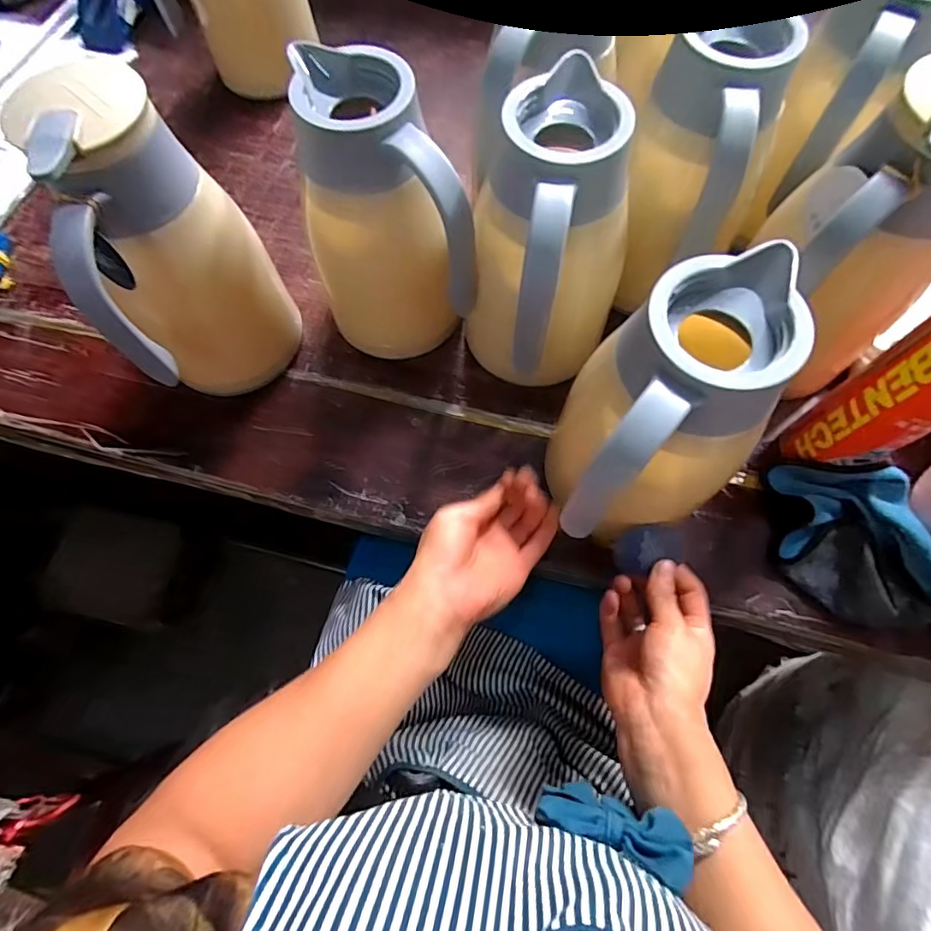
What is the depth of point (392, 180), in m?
0.397
